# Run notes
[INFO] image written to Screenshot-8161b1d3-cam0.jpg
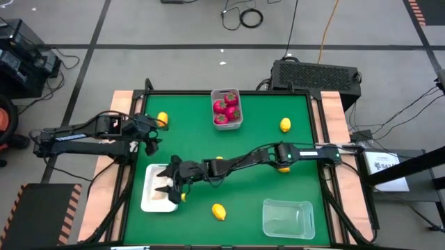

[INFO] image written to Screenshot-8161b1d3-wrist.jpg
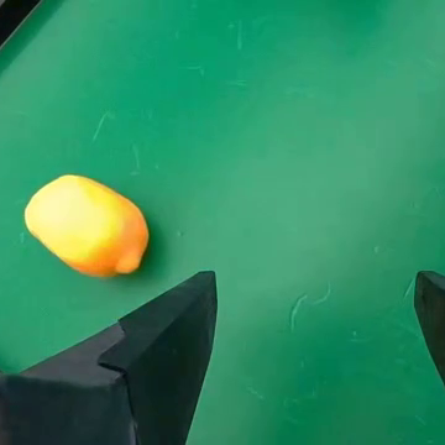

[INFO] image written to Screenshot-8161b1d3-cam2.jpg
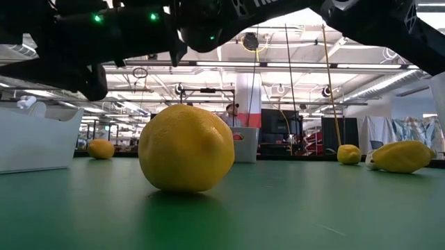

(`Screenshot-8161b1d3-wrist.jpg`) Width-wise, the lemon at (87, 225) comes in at 0.049m.
